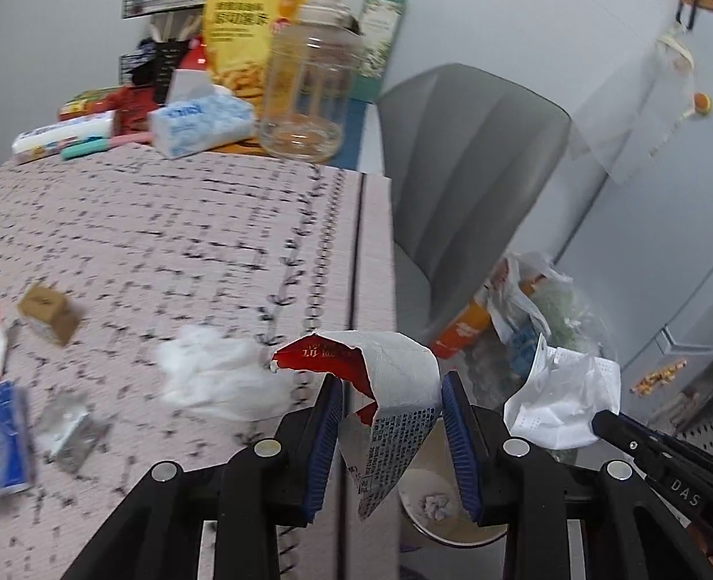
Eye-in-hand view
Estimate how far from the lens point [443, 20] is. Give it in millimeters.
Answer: Its depth is about 635 millimeters.
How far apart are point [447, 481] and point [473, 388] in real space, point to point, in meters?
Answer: Best guess: 0.488 meters.
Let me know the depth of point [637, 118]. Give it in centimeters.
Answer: Maybe 67.4 centimeters.
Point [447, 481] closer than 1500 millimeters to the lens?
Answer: Yes
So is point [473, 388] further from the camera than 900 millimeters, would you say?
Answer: Yes
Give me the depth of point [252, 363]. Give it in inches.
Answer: Estimated at 7.1 inches.
